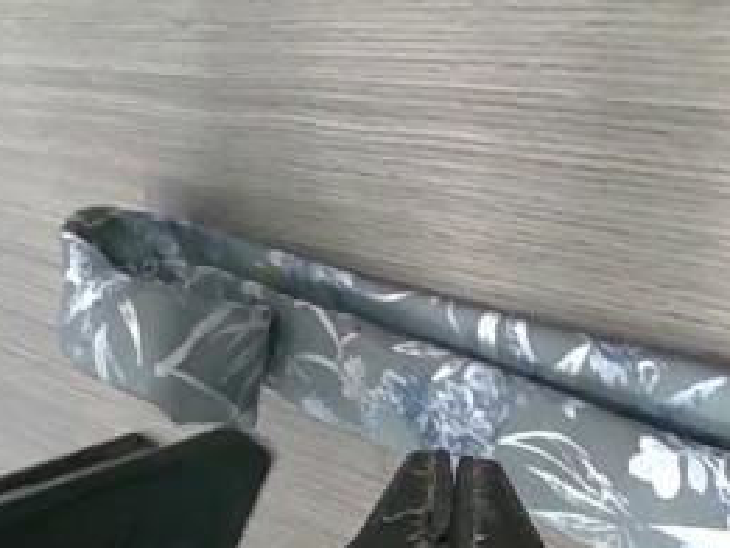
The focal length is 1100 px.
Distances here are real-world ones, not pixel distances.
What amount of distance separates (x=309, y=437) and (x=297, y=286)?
0.161ft

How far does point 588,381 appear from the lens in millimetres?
235

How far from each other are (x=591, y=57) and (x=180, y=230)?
15.6 cm

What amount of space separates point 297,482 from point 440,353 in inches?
3.62

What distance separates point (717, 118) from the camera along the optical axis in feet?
0.671

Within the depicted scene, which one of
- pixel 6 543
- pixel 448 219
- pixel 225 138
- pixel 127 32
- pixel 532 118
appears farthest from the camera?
pixel 127 32

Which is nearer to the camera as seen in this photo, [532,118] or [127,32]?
[532,118]

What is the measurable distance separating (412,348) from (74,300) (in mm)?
94

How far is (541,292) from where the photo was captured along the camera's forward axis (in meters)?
0.247

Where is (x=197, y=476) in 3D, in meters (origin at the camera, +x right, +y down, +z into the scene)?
(-0.034, 0.042, 0.229)

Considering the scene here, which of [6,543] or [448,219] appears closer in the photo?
[6,543]

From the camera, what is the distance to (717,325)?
21.4cm

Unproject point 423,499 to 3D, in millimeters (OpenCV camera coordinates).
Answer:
(7, 26, 124)

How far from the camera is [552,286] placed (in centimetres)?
24.3

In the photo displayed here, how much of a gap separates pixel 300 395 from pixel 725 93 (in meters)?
0.144

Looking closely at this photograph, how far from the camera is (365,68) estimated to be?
0.271 m

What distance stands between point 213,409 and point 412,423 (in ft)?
0.172

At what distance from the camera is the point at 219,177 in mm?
324

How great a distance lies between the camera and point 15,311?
440 millimetres

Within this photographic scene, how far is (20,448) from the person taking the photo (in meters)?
0.469

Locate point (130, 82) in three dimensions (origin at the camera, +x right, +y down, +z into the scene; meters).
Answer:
(-0.070, -0.058, 0.347)

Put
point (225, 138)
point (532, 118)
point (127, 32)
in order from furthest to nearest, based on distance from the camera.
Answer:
point (127, 32)
point (225, 138)
point (532, 118)
